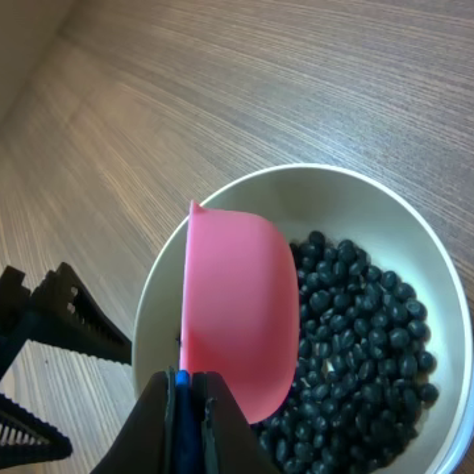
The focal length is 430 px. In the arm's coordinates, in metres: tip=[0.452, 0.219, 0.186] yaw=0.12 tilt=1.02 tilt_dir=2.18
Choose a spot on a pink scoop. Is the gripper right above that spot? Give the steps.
Pink scoop: at (241, 291)
Spot straight below the gripper: (258, 400)
Offset right in the image ≈ 0.001 m
Offset up in the image ≈ 0.028 m
Image right, in the arm's axes = (cos(yaw), sin(yaw)) = (cos(0.12), sin(0.12)) = (0.993, 0.120)
Image up, in the arm's axes = (-sin(yaw), cos(yaw)) = (-0.120, 0.993)
Move = offset right · image right + offset up · image up = 0.001 · (0.993, 0.120) + 0.028 · (-0.120, 0.993) = (-0.002, 0.028) m
Goal = tip + move = (0.452, 0.219) + (-0.002, 0.028) = (0.450, 0.247) m
Distance to move = √((-0.002)² + 0.028²) = 0.028 m
Lined up (within 0.02 m)? 0.028 ≥ 0.02, so no
